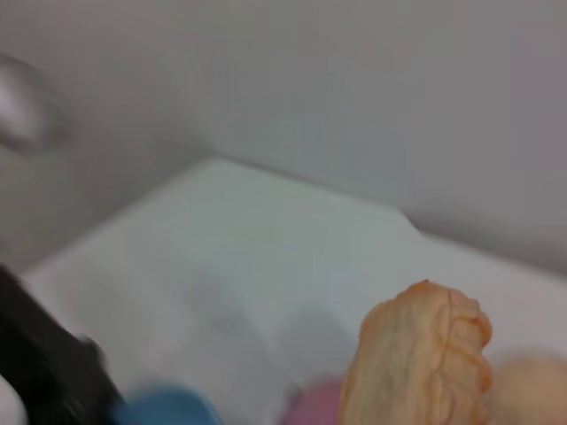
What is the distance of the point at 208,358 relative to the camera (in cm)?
50.1

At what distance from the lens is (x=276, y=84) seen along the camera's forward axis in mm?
646

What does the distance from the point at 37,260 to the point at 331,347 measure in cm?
99.6

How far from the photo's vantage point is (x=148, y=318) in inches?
23.01

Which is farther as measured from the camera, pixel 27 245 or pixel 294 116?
pixel 27 245

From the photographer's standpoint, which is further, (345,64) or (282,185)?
(282,185)

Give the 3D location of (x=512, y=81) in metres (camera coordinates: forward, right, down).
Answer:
(0.416, 0.171, -0.101)

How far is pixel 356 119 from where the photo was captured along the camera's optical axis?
575 mm

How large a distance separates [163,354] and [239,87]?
0.36 metres

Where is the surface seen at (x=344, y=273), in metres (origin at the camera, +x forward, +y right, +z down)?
(0.548, 0.056, 0.061)

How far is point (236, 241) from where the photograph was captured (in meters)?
0.67

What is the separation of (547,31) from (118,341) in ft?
1.58

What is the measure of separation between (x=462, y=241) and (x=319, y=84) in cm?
22.5

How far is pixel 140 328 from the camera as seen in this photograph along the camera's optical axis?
1.874ft

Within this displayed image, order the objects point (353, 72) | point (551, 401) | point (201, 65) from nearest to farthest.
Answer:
point (551, 401) < point (353, 72) < point (201, 65)

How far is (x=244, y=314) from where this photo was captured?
54.0 centimetres

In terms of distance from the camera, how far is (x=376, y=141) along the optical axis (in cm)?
57.0

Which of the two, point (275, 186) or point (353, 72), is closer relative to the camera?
point (353, 72)

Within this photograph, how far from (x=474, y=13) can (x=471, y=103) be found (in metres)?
0.08

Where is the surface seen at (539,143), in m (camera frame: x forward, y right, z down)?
(0.429, 0.198, -0.055)

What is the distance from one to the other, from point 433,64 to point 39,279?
57.8 cm

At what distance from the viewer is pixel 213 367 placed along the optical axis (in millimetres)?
489

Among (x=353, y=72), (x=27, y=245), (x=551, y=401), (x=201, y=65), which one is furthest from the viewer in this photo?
(x=27, y=245)
